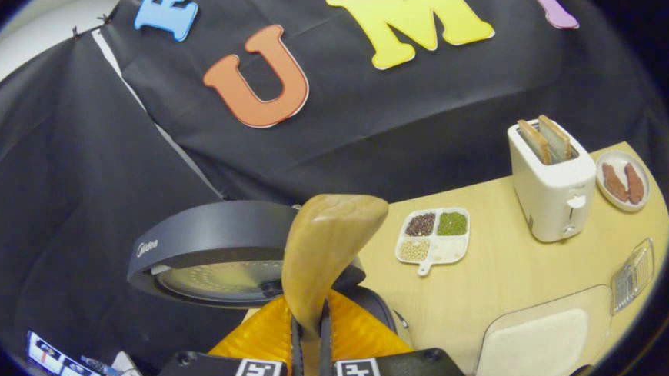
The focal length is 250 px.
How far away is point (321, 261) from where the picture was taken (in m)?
0.091

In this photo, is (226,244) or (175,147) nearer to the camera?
(226,244)

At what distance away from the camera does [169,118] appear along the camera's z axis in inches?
25.93

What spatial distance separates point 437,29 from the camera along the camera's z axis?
46.5cm

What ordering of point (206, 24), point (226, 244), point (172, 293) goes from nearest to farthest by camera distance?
point (226, 244) → point (172, 293) → point (206, 24)

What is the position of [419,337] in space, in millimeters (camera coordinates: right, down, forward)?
(163, 295, 346)

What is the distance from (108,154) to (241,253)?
0.935 metres

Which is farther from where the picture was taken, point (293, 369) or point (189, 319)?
point (189, 319)

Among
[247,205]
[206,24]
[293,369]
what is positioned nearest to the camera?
[293,369]

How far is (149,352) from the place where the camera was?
64.5cm

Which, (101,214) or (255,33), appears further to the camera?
(101,214)

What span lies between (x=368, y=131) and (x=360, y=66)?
20.3 centimetres

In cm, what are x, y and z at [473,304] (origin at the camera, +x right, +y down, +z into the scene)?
(25.9, 22.8, 34.8)

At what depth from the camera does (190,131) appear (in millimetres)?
708

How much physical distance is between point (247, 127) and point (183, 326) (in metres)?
1.037

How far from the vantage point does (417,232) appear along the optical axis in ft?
1.827

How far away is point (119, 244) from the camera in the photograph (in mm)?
774

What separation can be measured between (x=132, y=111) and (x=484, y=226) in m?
1.081

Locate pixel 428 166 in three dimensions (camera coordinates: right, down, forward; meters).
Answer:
(0.275, -0.071, 0.686)

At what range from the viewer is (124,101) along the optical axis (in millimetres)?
566

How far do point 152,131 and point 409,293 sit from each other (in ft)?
2.940

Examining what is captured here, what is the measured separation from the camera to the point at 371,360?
0.065 m
